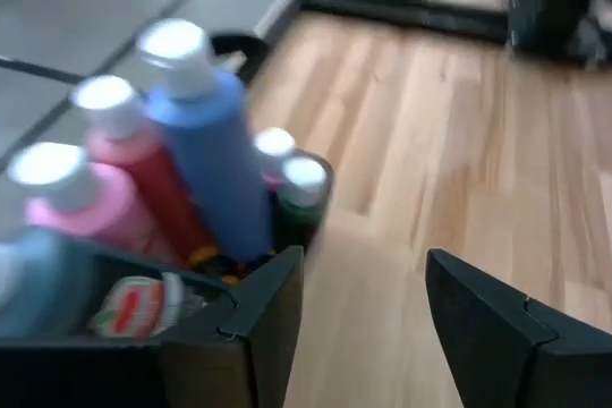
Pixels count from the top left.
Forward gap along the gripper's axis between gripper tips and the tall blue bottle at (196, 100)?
~8.9 cm

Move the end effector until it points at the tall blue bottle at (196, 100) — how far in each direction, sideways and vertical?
left 7.7 cm, up 4.3 cm

